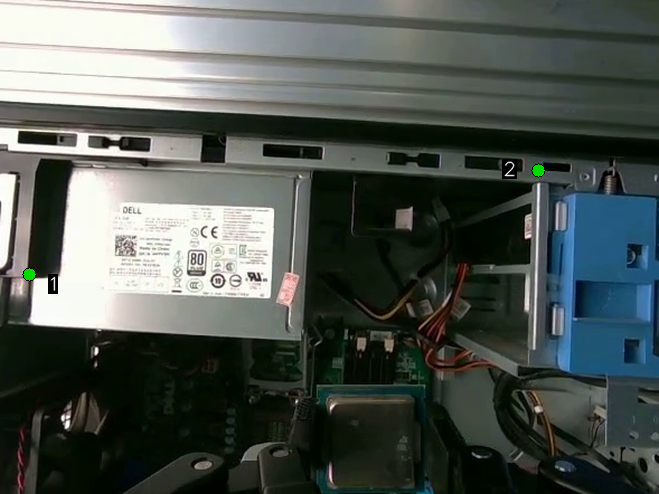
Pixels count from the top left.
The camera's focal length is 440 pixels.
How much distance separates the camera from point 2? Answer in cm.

20.0

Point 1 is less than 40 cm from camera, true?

yes

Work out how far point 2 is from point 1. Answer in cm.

23.6

